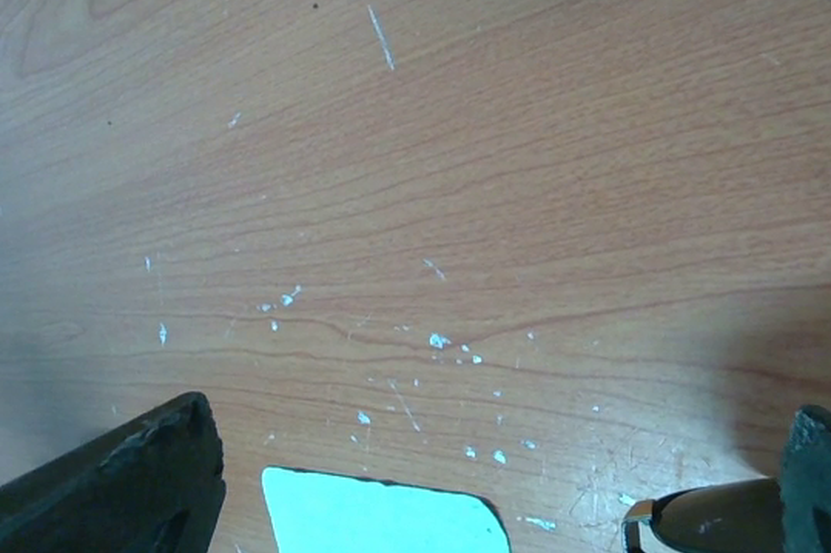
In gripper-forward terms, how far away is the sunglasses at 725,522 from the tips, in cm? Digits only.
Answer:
0.9
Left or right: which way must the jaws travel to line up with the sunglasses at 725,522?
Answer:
right
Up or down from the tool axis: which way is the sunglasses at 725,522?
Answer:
down
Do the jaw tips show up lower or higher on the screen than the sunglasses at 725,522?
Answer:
higher
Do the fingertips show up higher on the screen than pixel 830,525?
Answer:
yes
